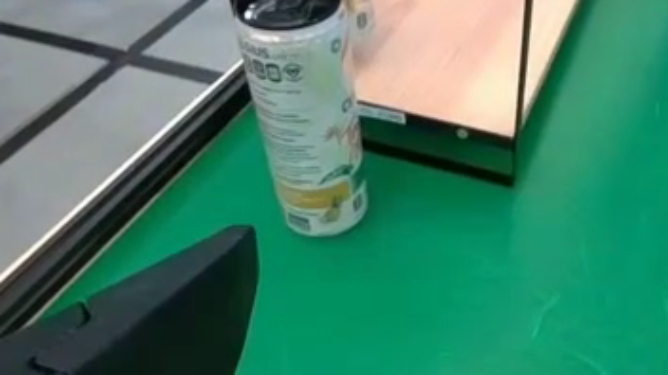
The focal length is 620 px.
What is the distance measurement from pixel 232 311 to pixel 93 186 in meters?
1.525

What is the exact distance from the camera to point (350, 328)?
35.2 cm

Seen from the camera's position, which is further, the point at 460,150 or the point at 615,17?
the point at 615,17

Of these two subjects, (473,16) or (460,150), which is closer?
(460,150)

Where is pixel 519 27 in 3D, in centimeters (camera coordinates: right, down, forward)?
(14.8, -12.8, 46.8)

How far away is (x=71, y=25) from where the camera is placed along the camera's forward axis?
2.056m

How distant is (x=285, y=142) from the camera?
34.4 cm

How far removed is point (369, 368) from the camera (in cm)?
33.3

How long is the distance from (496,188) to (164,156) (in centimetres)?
23.3

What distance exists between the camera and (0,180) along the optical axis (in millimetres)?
1586

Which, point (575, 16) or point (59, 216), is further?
point (59, 216)

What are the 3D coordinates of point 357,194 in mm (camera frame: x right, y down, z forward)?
(16, 4, 385)

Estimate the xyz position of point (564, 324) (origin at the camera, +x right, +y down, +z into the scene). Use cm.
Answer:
(12.9, 7.7, 33.4)

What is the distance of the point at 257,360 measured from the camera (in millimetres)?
345

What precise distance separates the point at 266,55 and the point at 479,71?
0.626ft

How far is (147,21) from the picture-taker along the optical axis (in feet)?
6.643

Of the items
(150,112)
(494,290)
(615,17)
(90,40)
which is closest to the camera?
(494,290)

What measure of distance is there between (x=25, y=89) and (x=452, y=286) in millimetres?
1782

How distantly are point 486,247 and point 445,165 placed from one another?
74 mm

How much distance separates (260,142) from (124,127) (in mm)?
1282

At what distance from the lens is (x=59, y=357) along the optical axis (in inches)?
2.60

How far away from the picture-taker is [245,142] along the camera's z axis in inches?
18.67

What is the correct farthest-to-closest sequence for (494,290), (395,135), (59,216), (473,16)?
(59,216) → (473,16) → (395,135) → (494,290)
